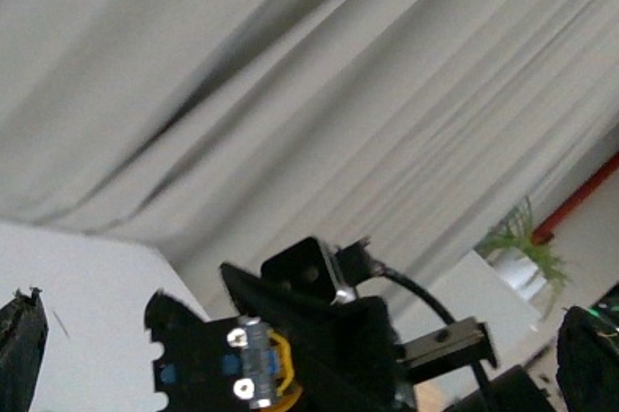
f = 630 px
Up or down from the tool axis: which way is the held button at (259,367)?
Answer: down
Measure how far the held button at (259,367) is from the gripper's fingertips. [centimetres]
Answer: 13.1
